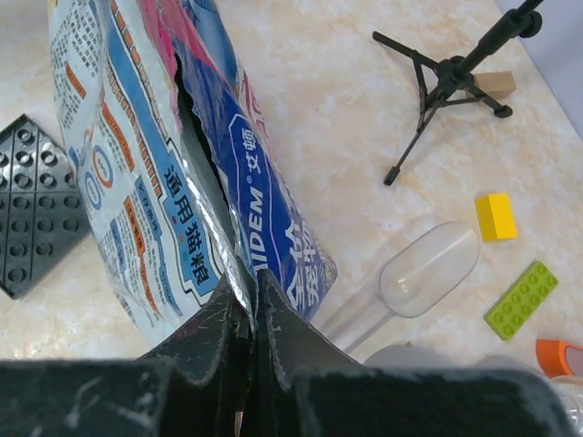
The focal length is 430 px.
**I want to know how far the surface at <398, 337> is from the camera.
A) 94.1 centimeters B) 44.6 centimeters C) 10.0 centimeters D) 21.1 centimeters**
B) 44.6 centimeters

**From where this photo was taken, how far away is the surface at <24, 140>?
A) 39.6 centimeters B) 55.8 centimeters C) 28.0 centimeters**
A) 39.6 centimeters

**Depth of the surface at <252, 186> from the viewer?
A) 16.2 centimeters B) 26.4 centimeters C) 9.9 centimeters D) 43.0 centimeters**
A) 16.2 centimeters

